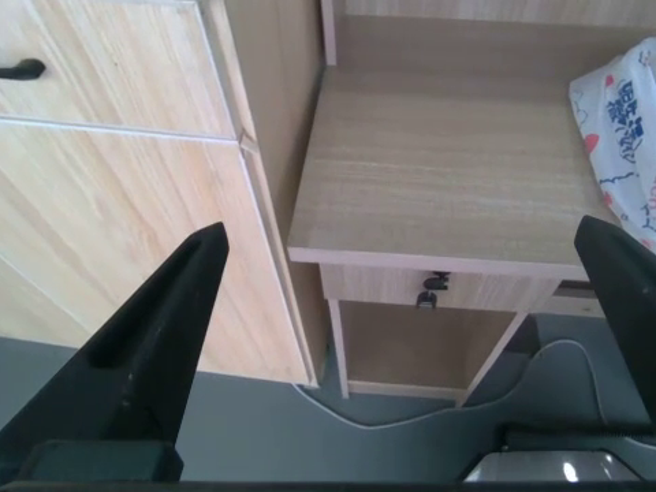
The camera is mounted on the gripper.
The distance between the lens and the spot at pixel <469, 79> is 654 mm.
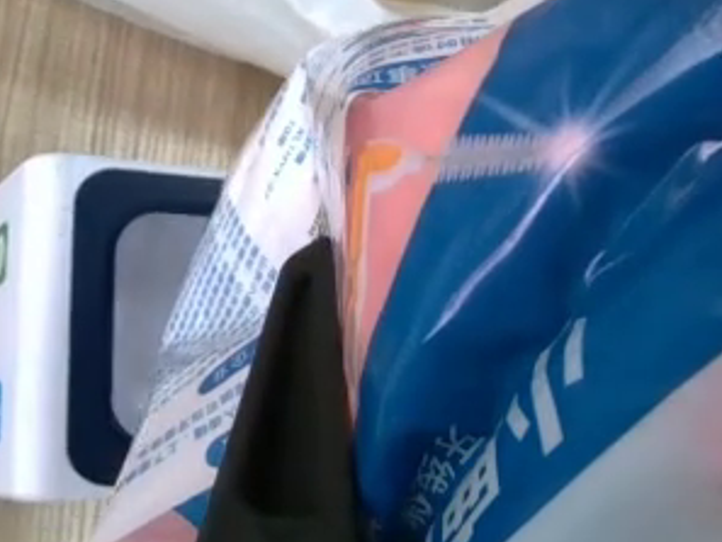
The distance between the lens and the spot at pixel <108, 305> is 205 mm.
